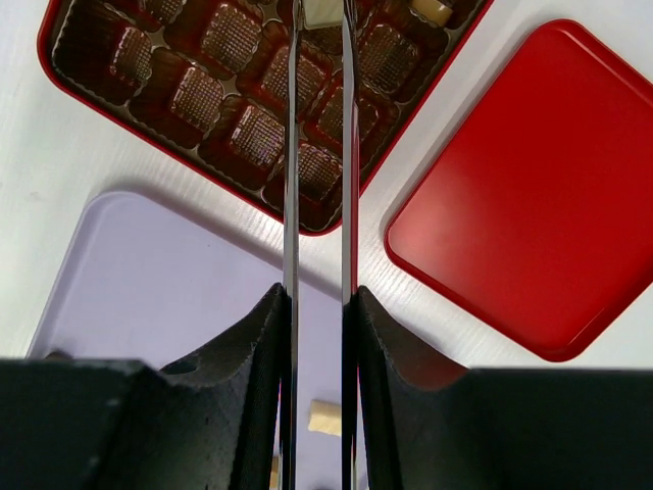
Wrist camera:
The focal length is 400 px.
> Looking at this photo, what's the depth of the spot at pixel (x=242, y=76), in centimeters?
About 24 cm from the camera.
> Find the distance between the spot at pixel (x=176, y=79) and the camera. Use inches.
Estimated at 10 in.
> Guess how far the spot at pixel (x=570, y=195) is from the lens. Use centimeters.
The camera is 28 cm from the spot at pixel (x=570, y=195).
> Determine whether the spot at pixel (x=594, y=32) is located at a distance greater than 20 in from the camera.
no
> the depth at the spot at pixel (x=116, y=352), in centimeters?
The spot at pixel (x=116, y=352) sits about 32 cm away.
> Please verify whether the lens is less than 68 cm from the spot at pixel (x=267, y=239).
yes
